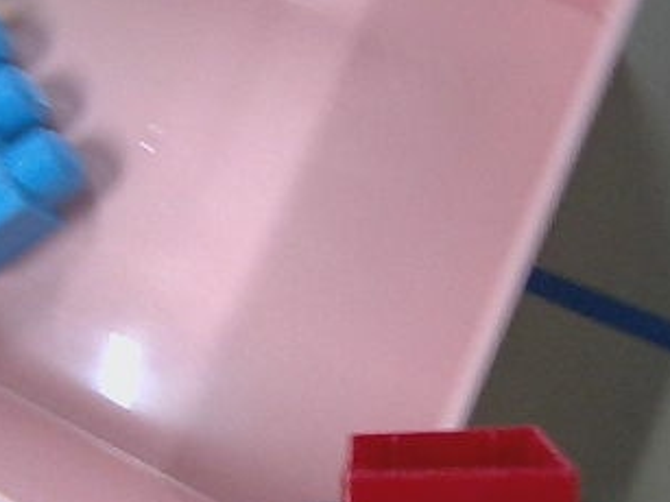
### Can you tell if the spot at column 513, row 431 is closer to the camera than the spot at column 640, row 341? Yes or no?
yes

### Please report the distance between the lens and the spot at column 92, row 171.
roughly 16.5 in

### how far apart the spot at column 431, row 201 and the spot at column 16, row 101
roughly 6.5 in

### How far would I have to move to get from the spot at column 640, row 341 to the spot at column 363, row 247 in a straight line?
roughly 4.2 in

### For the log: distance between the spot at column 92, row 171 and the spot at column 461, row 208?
roughly 6.0 in

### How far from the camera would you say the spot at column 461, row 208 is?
roughly 15.0 in

